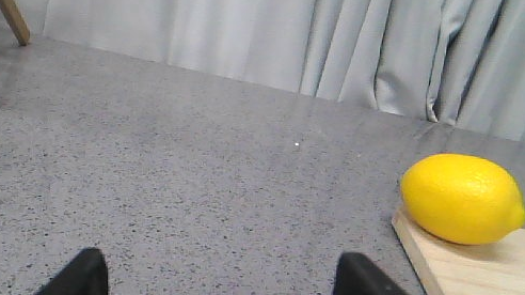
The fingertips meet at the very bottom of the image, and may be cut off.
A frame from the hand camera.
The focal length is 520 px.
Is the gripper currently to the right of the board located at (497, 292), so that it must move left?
no
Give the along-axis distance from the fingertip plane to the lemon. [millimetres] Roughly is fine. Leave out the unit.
241
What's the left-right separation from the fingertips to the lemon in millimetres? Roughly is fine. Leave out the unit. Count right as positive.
175
